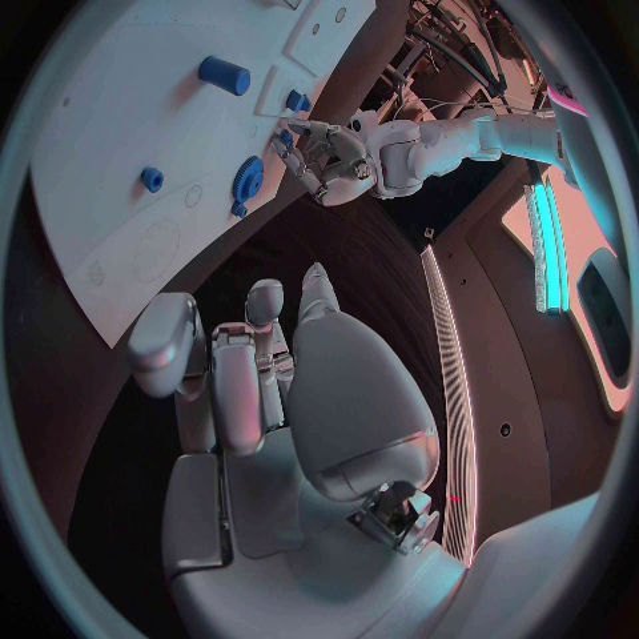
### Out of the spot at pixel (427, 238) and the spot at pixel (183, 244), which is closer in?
the spot at pixel (183, 244)

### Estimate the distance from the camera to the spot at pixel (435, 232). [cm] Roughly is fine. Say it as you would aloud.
two hundred fifty-six centimetres

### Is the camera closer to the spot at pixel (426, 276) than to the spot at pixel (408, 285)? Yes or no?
no

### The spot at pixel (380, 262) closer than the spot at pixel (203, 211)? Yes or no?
no

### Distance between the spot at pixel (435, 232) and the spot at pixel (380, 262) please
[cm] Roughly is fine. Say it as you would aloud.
one hundred ninety-six centimetres

